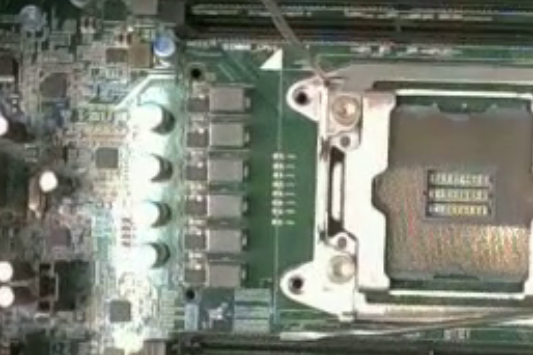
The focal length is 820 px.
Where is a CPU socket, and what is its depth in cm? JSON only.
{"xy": [457, 169], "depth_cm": 24.1}
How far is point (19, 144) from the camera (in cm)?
24.9
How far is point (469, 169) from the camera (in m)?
0.241
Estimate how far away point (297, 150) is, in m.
0.245
